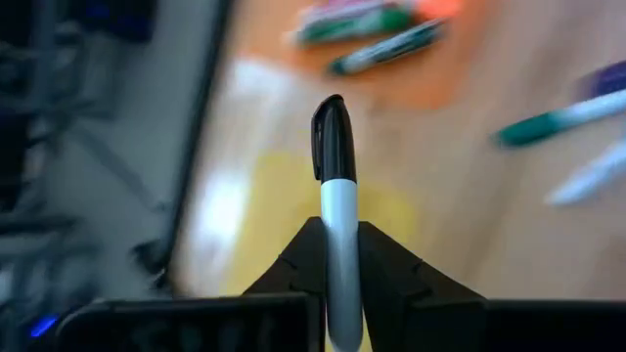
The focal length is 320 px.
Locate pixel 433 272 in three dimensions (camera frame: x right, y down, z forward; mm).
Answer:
(26, 21, 70)

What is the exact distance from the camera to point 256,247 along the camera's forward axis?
29.4 centimetres

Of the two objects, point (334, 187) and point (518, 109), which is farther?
point (518, 109)

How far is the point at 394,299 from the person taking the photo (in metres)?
0.069

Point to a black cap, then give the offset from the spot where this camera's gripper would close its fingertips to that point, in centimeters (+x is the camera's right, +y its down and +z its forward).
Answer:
(335, 147), offset (-0.3, -3.0, -0.2)

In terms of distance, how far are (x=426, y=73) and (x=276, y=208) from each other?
0.171m

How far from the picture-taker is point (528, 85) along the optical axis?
0.204 meters

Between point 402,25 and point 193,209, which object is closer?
point 402,25

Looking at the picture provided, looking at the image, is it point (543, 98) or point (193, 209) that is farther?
point (193, 209)

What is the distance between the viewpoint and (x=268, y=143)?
1.141 feet

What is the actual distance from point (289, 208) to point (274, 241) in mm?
35

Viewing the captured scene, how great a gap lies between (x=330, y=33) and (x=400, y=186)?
0.489 feet

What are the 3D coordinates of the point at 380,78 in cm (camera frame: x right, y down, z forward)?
(5.5, -8.4, 26.6)

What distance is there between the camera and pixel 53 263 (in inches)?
94.53

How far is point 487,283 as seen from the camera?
0.704 feet

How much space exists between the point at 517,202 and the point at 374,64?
14.9cm

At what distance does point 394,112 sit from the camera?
0.259m

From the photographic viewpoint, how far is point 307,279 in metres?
0.066
